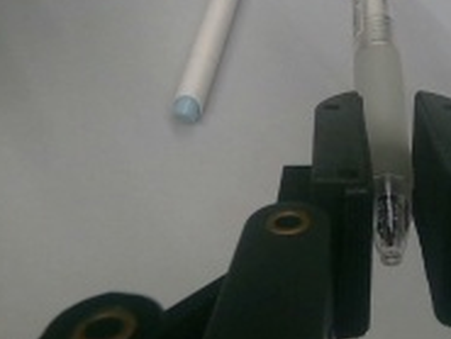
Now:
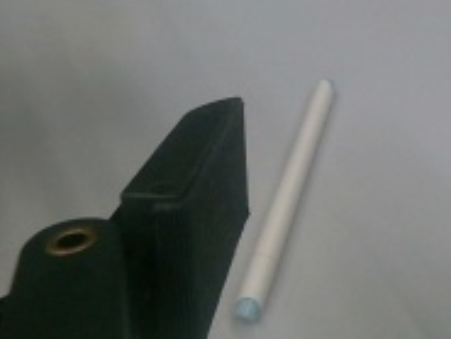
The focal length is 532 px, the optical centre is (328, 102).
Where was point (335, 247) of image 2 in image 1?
[278, 47]
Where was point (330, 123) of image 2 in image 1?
out of view
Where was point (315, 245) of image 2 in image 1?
[257, 46]
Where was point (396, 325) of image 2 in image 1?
hidden
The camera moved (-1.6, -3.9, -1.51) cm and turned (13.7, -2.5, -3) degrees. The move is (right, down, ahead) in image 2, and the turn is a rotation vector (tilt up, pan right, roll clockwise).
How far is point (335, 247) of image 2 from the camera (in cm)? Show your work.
Same point in image 1: (278, 47)
Lens distortion: small
Corrected for the turn = (278, 47) rotated by (-13.7, 2.5, 3) degrees = (301, 173)
Parallax in y = 173 − 247 = -74 px
Pixels from centre = 173 − 102 = 71 px
Depth = (focal length × move down − pixels from centre × move ahead) ÷ parallax = (532 × (-3.9) − 71 × (-1.51)) ÷ (-74) = (-2074.8 − (-107.21)) ÷ (-74) = -1967.59 ÷ (-74) = 26.6 cm
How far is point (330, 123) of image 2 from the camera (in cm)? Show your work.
Same point in image 1: out of view, so can't triangulate
Depth by eye ≈ 31.6 cm
